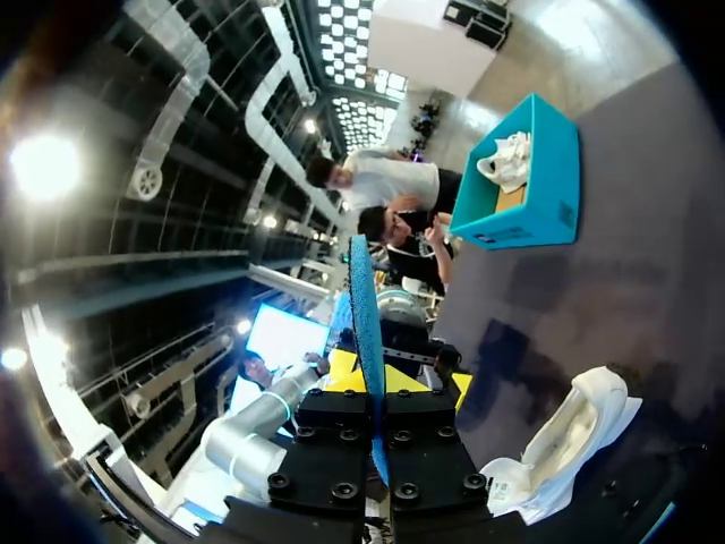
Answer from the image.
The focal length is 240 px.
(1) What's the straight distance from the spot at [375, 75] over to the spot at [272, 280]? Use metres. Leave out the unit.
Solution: 6.72
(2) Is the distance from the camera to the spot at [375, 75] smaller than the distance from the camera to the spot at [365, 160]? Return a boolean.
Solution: false
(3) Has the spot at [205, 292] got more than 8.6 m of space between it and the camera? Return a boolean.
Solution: false
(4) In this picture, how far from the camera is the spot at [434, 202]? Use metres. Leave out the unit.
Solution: 1.44
